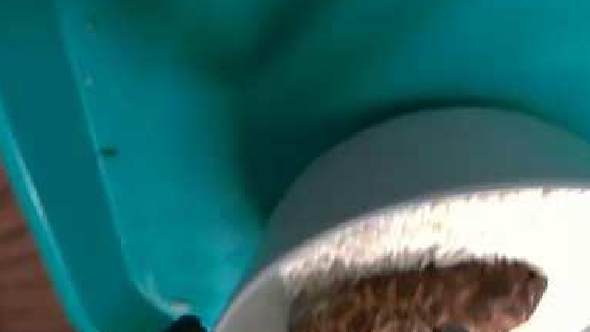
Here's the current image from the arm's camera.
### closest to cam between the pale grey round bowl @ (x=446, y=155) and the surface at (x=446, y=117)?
It looks like the pale grey round bowl @ (x=446, y=155) is nearer.

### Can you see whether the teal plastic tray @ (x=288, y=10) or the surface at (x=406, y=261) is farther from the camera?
My answer is the surface at (x=406, y=261).

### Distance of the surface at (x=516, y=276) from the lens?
0.125 m or so.

